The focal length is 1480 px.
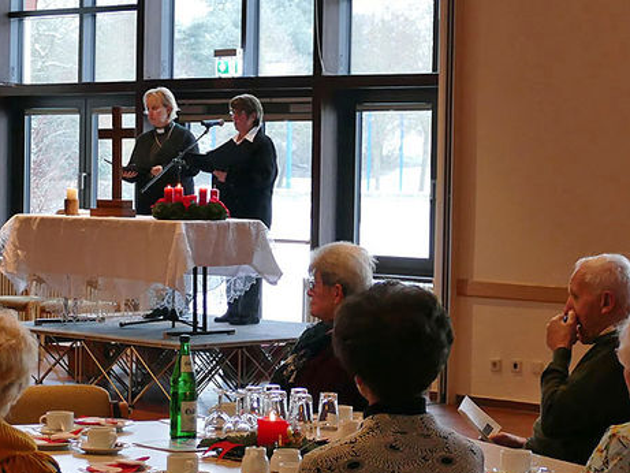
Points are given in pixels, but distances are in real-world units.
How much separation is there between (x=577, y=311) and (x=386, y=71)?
287 inches

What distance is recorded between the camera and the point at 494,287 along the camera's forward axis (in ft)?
34.6

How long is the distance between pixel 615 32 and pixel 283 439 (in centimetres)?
663

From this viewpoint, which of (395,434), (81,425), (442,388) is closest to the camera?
(395,434)

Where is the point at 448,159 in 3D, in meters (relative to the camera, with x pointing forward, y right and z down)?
(10.74, 0.96, -0.55)

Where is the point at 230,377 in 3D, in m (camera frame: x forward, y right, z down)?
(9.59, -0.55, 0.92)

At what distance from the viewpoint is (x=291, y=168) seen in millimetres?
12070

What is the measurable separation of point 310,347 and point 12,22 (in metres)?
9.79

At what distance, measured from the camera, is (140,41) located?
12.8 m

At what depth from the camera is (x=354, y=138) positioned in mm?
11818

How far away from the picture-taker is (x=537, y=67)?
34.0ft

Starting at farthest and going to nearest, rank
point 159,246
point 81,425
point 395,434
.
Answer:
point 159,246, point 81,425, point 395,434

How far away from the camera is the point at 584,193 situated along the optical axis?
10.2m

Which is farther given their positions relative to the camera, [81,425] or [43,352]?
[43,352]

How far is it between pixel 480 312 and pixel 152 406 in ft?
8.14

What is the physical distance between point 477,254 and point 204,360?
7.39 ft

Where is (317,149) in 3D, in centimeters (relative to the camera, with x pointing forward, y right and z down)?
(1166, 2, -68)

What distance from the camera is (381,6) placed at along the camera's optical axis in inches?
457

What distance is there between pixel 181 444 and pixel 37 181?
10148 millimetres

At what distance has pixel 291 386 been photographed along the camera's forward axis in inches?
196

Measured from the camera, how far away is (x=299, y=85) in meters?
11.8

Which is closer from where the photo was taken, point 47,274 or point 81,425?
point 81,425

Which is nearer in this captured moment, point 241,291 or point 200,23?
point 241,291
